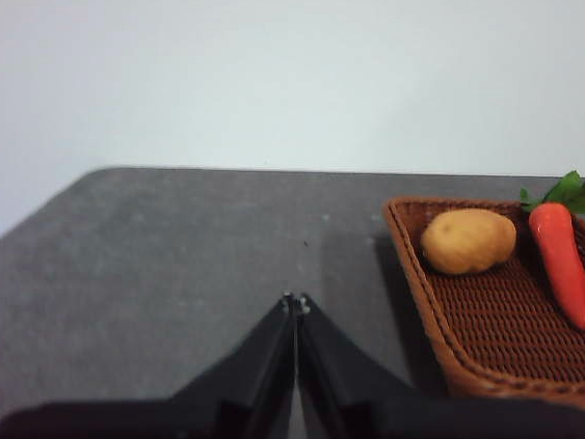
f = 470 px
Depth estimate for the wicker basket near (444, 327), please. The camera sees the wicker basket near (444, 327) at a depth of 11.4 inches.
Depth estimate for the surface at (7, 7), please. The camera sees the surface at (7, 7) at a depth of 26.2 inches.
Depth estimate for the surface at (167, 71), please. The camera sees the surface at (167, 71) at a depth of 27.7 inches.
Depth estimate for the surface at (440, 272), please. The camera sees the surface at (440, 272) at a depth of 17.7 inches.
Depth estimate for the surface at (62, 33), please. The camera sees the surface at (62, 33) at a depth of 26.8 inches.
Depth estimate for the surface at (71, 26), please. The camera sees the surface at (71, 26) at a depth of 26.6 inches.
